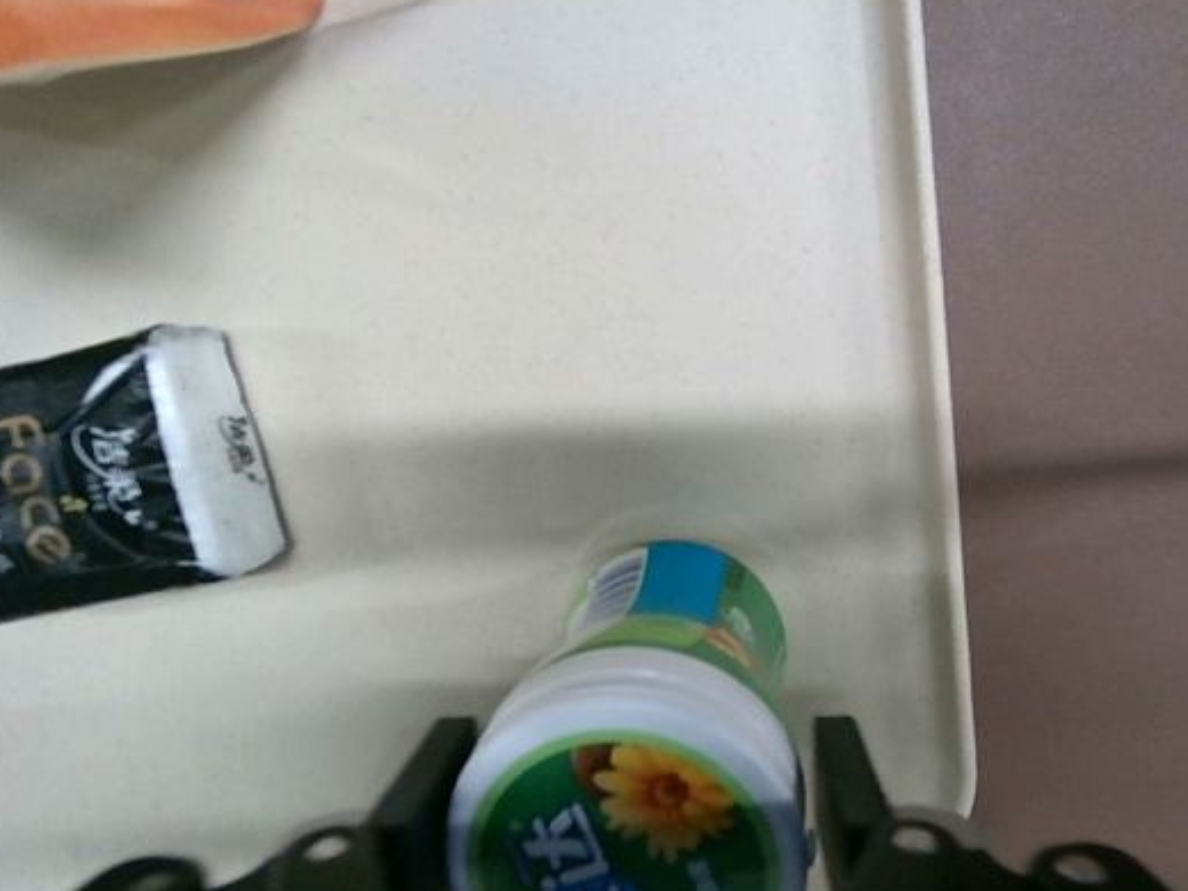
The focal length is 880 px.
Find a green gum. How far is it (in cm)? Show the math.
Location: (627, 857)
Endpoints: (467, 766), (798, 766)
Apparent span = 798 - 467 = 331 px
Physical span ≈ 4.8 cm
Depth = focal length · physical span / apparent span = 880 · 4.8 / 331 = 12.8 cm
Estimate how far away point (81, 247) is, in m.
0.199
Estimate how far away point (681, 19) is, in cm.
18.2
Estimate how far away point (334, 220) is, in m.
0.195
